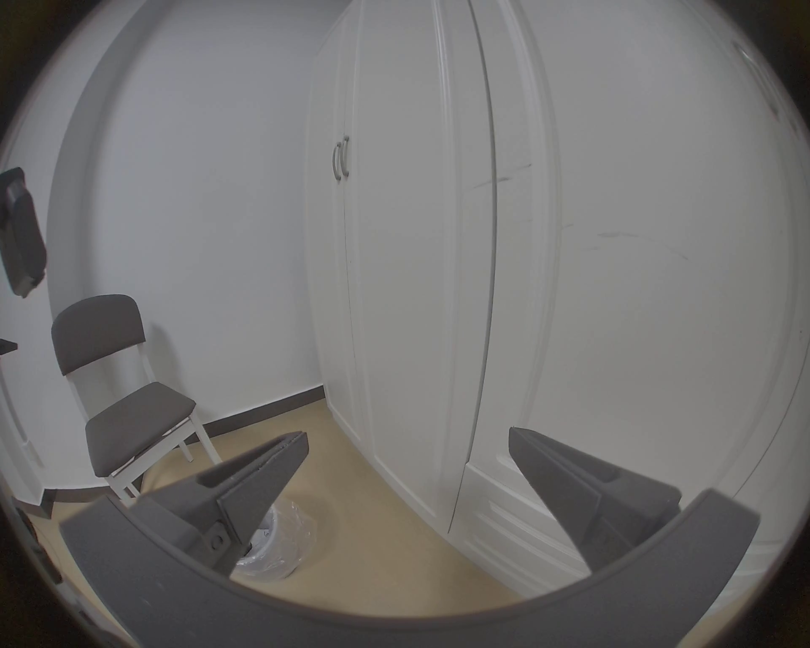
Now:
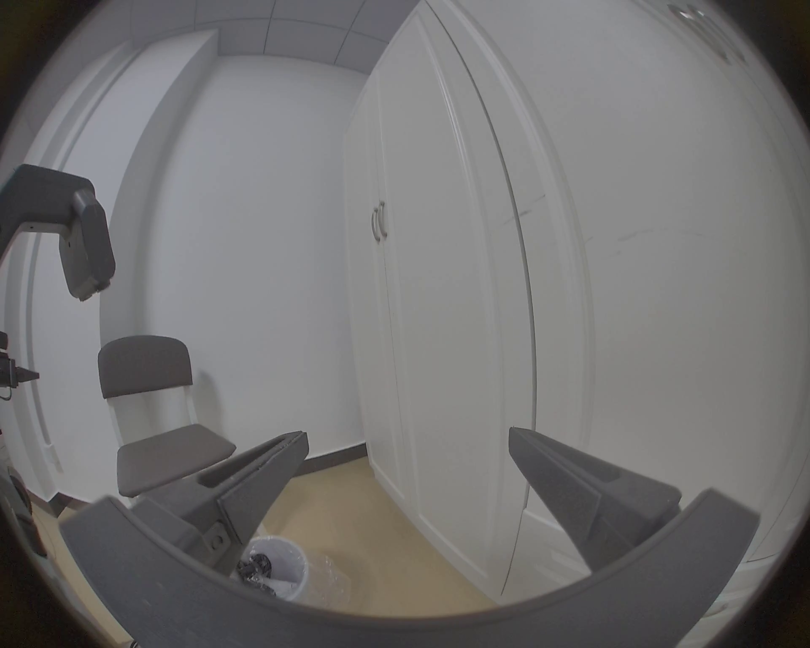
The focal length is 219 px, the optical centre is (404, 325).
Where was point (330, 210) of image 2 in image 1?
[289, 140]
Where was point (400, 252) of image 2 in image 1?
[362, 196]
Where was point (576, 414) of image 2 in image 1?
[520, 390]
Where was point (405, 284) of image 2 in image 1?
[365, 233]
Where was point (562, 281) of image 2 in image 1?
[529, 262]
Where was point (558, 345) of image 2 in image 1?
[514, 324]
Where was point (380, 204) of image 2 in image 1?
[344, 139]
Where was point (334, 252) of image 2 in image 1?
[291, 186]
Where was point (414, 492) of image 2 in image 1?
[369, 436]
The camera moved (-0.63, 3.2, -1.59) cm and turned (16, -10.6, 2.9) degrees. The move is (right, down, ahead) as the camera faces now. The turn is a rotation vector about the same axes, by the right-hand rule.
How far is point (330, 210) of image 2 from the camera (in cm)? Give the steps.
Match in image 1: (289, 140)
Lens distortion: too large to triangulate
Depth: about 110.7 cm
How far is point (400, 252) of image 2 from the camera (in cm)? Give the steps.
Match in image 1: (362, 196)
Lens distortion: too large to triangulate
Depth: about 52.5 cm
